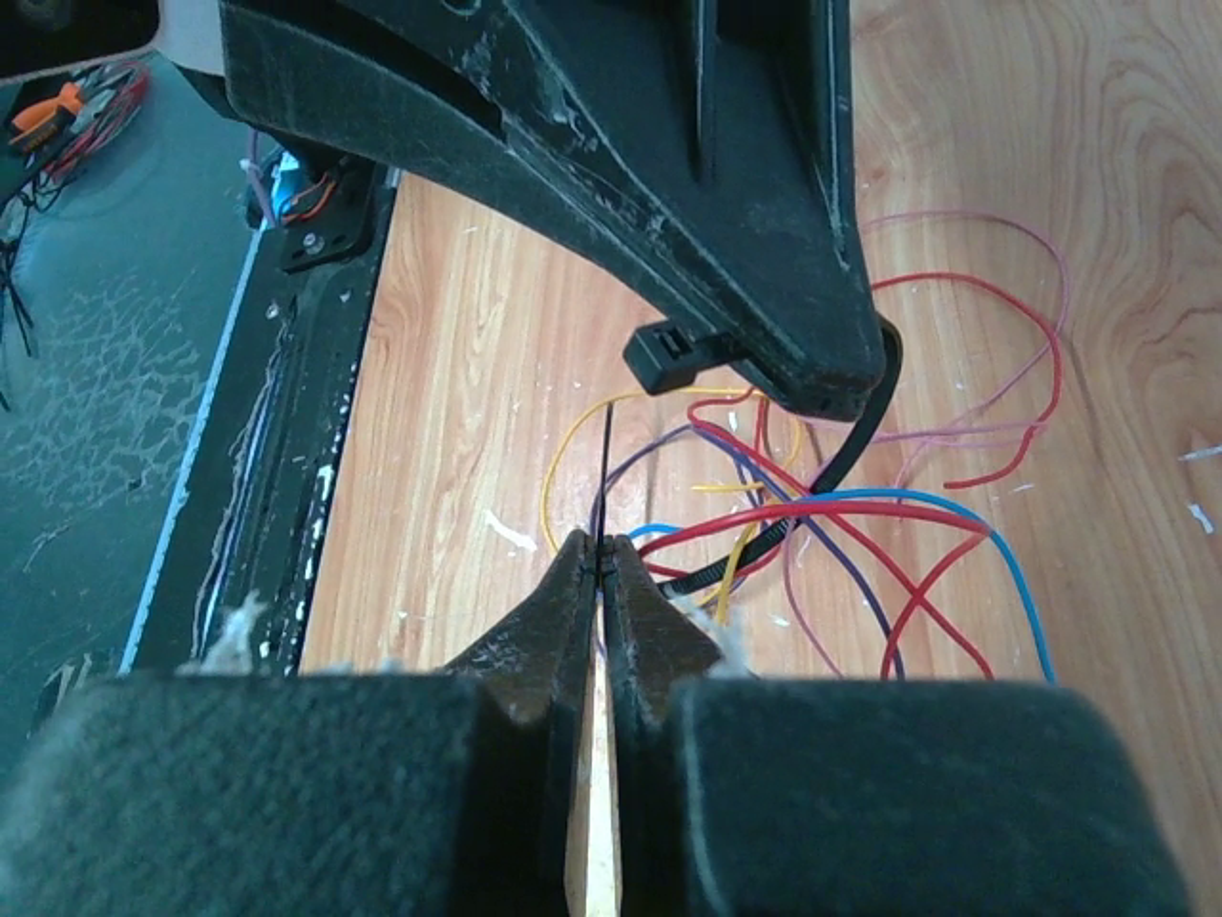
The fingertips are 13 cm off the tabletop.
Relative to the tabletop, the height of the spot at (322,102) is 20 cm.
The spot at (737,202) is 18 cm above the tabletop.
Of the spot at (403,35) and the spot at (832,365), the spot at (832,365) is lower.
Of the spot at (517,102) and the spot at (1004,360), the spot at (1004,360) is lower.
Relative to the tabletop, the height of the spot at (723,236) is 18 cm.
